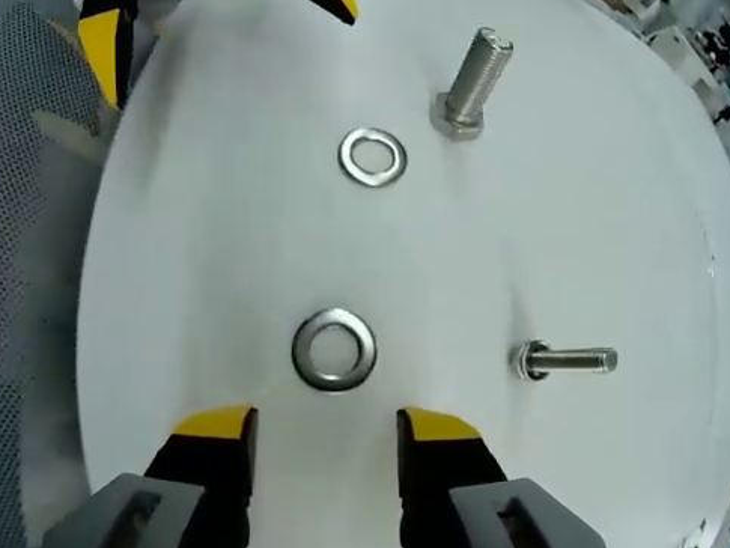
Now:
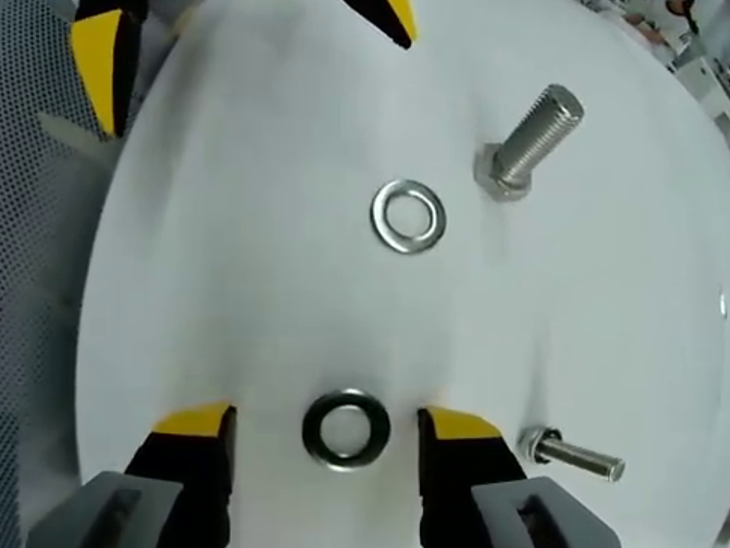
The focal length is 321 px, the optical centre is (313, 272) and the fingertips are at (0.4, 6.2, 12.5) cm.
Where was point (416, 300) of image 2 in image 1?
[386, 227]
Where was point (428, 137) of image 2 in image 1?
[384, 93]
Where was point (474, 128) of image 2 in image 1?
[427, 82]
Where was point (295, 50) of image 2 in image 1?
[263, 35]
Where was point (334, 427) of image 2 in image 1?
[322, 347]
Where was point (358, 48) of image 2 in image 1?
[317, 28]
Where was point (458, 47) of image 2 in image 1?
[407, 18]
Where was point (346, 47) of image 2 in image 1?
[306, 28]
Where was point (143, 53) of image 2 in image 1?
[135, 47]
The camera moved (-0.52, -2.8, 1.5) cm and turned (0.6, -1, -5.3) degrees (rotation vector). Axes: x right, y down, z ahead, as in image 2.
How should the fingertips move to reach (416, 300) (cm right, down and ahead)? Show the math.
Same point in image 1: (386, 227)
Lens distortion: small
With the camera's turn undone = (386, 227) rotated by (-0.6, 1, 5.3) degrees = (396, 237)
Shift in y = 237 - 300 = -63 px
Pixels from centre = 237 - 272 = -35 px
Depth = (focal length · move down - pixels from centre · move ahead) / shift = (321 · (-2.8) - (-35) · 1.5) / (-63) = (-898.8 - (-52.5)) / (-63) = -846.3 / (-63) = 13.4 cm
Right of the camera ≈ 4.5 cm
Down from the camera ≈ 1.2 cm
From the fingertips = (right, down, depth) - fingertips = (4.5, 1.2, 13.4) - (0.4, 6.2, 12.5) = (4.1, -5.0, 0.9) cm
Is that point where the fingertips would close? no
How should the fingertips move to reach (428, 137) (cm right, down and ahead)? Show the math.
Same point in image 1: (384, 93)
Lens distortion: too large to triangulate
Depth by eye ≈ 14.9 cm
Right of the camera ≈ 6.0 cm
Down from the camera ≈ -7.0 cm
From the fingertips = (right, down, depth) - fingertips = (6.0, -7.0, 14.9) - (0.4, 6.2, 12.5) = (5.6, -13.2, 2.4) cm
Is that point where the fingertips would close? no
